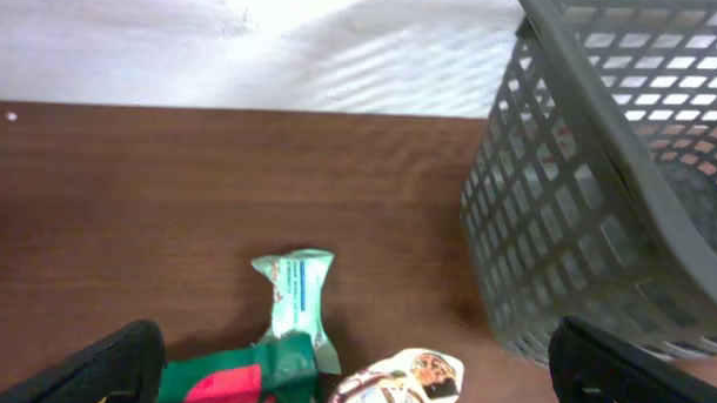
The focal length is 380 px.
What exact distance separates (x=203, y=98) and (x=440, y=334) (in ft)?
1.388

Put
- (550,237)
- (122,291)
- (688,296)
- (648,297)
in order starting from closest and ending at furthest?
1. (688,296)
2. (648,297)
3. (550,237)
4. (122,291)

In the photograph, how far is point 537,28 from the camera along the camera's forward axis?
233 millimetres

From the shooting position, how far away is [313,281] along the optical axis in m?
0.371

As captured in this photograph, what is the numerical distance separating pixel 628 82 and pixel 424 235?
26.9 cm

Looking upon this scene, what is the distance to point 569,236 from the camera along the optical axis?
23.7 centimetres

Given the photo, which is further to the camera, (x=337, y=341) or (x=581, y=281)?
(x=337, y=341)

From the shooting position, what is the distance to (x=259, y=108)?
53.8 cm

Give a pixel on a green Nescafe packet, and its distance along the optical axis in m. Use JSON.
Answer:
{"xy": [236, 387], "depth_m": 0.313}

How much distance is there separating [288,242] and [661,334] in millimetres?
340

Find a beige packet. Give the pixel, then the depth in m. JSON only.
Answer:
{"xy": [395, 387], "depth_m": 0.298}

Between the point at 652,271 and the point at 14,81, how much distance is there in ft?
2.222

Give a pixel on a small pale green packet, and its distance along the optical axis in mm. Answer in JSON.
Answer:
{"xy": [295, 293], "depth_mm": 357}

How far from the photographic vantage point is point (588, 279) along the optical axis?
222 millimetres

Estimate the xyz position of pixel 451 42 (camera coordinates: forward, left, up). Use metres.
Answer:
(0.455, -0.112, 0.190)

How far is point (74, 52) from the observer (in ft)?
1.489

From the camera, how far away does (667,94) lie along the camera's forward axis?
1.343ft

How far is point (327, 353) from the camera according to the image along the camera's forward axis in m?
0.337

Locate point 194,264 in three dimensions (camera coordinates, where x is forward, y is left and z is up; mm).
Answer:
(412, 176, -68)

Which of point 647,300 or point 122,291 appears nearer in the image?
point 647,300
